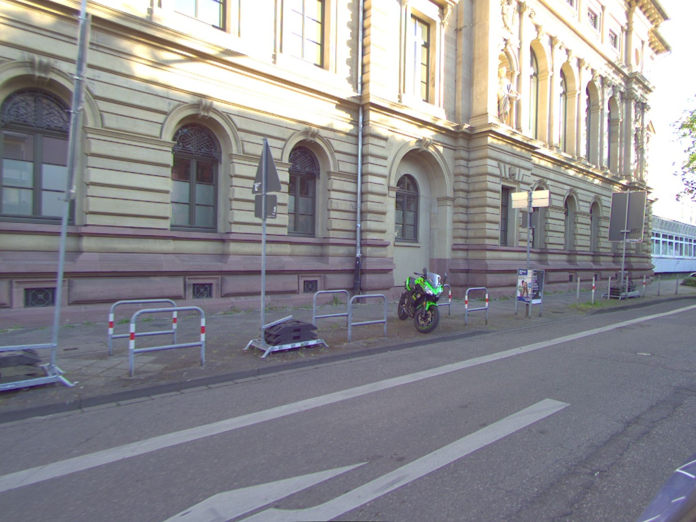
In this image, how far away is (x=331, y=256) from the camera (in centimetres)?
1208

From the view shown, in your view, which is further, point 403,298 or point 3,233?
point 403,298

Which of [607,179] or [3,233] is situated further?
[607,179]

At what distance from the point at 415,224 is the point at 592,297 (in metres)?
7.43

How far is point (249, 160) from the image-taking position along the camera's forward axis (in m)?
10.4

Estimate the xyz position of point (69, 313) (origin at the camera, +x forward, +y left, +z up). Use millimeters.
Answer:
(7865, 5094, -925)

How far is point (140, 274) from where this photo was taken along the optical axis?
877cm

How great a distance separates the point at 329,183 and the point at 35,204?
268 inches

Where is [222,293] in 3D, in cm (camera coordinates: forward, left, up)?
(992, 290, -72)

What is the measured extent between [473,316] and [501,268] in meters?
5.26

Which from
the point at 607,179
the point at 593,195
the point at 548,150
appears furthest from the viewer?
the point at 607,179

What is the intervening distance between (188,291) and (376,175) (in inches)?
247

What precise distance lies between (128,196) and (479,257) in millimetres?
11240

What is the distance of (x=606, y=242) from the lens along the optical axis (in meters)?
23.0

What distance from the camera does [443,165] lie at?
589 inches

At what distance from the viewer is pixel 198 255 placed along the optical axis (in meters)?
9.91

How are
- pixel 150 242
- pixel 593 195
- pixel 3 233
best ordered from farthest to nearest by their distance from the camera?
1. pixel 593 195
2. pixel 150 242
3. pixel 3 233

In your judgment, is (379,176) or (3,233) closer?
(3,233)

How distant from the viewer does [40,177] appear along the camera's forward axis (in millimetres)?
8151

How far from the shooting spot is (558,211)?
62.8 ft

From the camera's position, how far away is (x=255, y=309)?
10.1 meters

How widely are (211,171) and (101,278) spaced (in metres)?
3.84

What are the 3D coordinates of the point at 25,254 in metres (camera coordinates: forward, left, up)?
(7.73, 5.83, 0.11)
